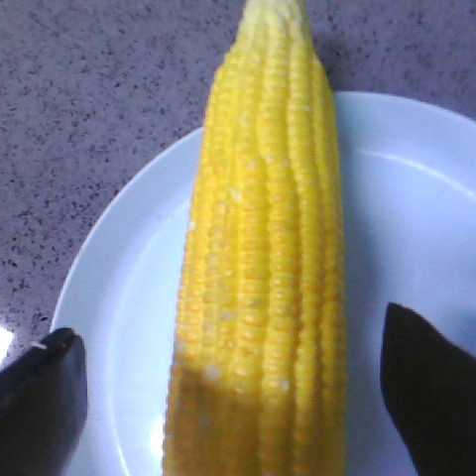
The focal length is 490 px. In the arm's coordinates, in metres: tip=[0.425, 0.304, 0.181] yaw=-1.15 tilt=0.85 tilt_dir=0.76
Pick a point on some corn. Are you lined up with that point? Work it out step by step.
Corn: pixel (260, 249)
Spot straight below the gripper: (250, 365)
Gap right in the picture ~ 0.005 m
Gap up in the picture ~ 0.028 m
Picture right, in the arm's axes = (cos(yaw), sin(yaw)) = (cos(-1.15), sin(-1.15)) = (0.408, -0.913)
Picture up, in the arm's axes = (-sin(yaw), cos(yaw)) = (0.913, 0.408)
Move = gap right * picture right + gap up * picture up = 0.005 * (0.408, -0.913) + 0.028 * (0.913, 0.408) = (0.028, 0.007) m
Target = tip + move = (0.425, 0.304) + (0.028, 0.007) = (0.453, 0.311) m
Length of the move = sqrt(0.028**2 + 0.007**2) = 0.029 m
Lined up (within 0.02 m)? 0.029 >= 0.02, so no
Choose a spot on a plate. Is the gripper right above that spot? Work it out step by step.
Plate: pixel (428, 198)
Spot straight below the gripper: (250, 365)
Gap right in the picture ~ 0.050 m
Gap up in the picture ~ 0.059 m
Picture right, in the arm's axes = (cos(yaw), sin(yaw)) = (cos(-1.15), sin(-1.15)) = (0.408, -0.913)
Picture up, in the arm's axes = (-sin(yaw), cos(yaw)) = (0.913, 0.408)
Move = gap right * picture right + gap up * picture up = 0.050 * (0.408, -0.913) + 0.059 * (0.913, 0.408) = (0.074, -0.022) m
Target = tip + move = (0.425, 0.304) + (0.074, -0.022) = (0.499, 0.282) m
Length of the move = sqrt(0.074**2 + (-0.022)**2) = 0.077 m
Lined up (within 0.02 m)? 0.077 >= 0.02, so no
